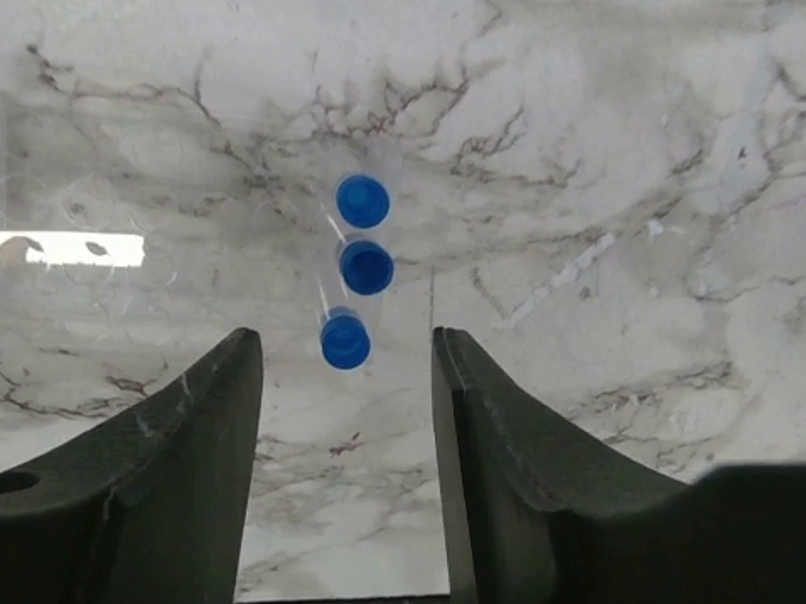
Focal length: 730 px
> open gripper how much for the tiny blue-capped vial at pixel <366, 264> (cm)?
1.4 cm
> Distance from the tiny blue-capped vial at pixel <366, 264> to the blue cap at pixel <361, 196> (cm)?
1.8 cm
